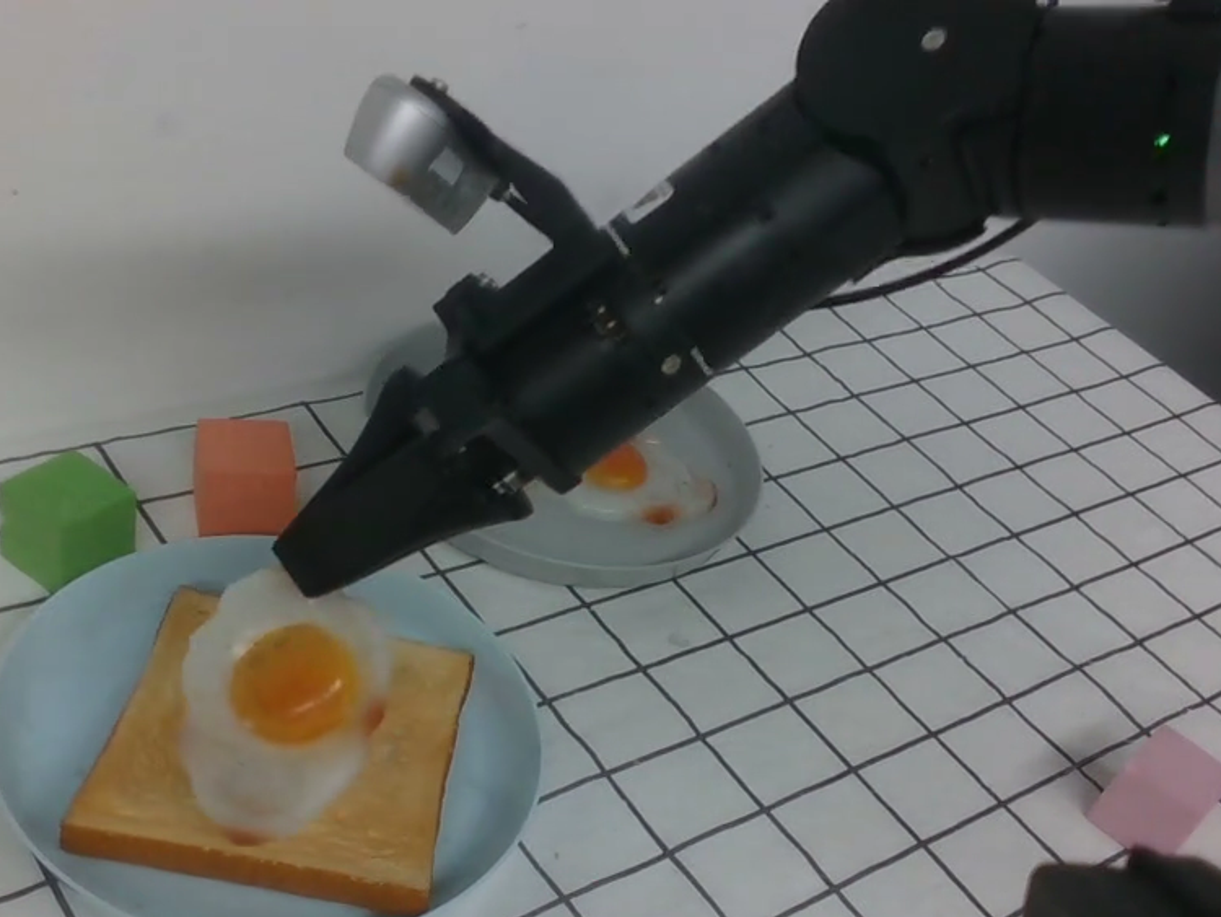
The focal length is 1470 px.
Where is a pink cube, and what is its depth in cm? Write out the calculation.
Pixel: (1151, 808)
Edges: (1121, 844), (1201, 747)
Span in the image = √((1201 - 1121)² + (844 - 747)²) = 126 px
Physical span ≈ 5.0 cm
Distance = focal length · physical span / span in the image = 1470 · 5.0 / 126 = 58.3 cm
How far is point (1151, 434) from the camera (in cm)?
84.9
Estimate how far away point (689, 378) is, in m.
0.421
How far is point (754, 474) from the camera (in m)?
0.687
